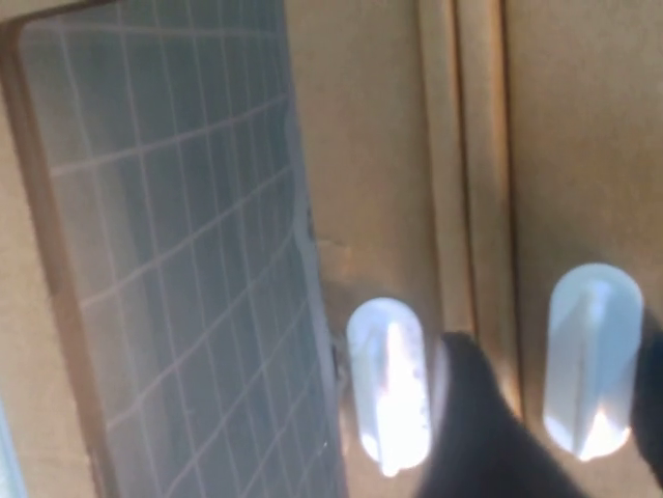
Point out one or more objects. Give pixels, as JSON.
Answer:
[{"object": "window", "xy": [175, 259]}]

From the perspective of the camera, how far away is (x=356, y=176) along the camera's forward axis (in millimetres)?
128

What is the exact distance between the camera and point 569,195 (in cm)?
11.6

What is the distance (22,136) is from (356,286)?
0.299ft

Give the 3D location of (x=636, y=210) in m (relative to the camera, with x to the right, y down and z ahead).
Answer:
(0.056, -0.008, 0.114)

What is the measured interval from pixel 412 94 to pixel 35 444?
5.53 inches

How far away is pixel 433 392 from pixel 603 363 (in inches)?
1.41

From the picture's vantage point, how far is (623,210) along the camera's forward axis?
114 mm

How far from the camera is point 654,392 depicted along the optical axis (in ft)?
0.355

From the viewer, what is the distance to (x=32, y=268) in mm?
160

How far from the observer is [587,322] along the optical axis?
11.5cm

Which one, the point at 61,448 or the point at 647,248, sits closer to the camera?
the point at 647,248

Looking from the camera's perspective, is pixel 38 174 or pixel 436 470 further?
pixel 38 174

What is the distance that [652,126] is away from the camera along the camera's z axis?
10.9cm

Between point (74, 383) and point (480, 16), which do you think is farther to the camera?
point (74, 383)

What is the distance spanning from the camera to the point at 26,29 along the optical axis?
0.520ft

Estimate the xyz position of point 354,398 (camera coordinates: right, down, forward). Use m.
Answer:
(0.007, 0.032, 0.140)
